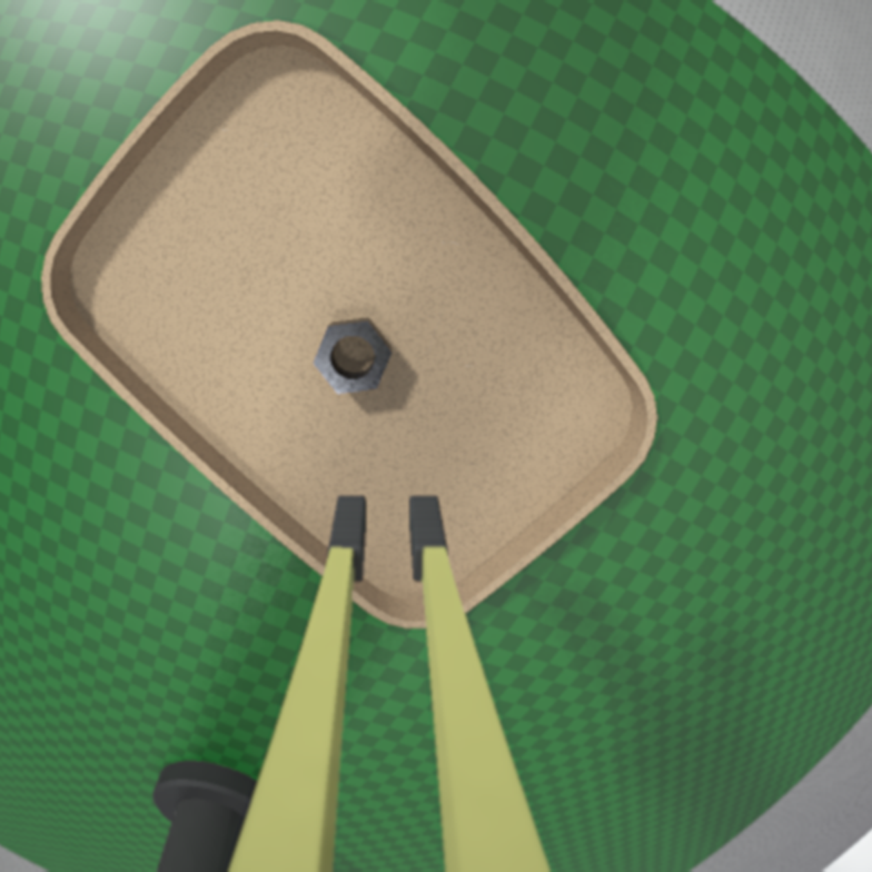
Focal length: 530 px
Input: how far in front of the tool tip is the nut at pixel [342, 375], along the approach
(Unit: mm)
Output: Approximately 88 mm.
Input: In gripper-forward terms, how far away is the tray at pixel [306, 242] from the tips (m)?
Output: 0.100 m in the pointing direction.
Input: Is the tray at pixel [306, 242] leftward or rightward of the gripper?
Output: For the tray at pixel [306, 242], it's left.
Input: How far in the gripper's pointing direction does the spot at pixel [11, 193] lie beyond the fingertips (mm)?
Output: 104 mm ahead.
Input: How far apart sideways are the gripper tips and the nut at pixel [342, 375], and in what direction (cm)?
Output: Should be 1.7 cm to the left.
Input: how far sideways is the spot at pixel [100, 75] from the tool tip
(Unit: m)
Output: 0.123 m to the left.
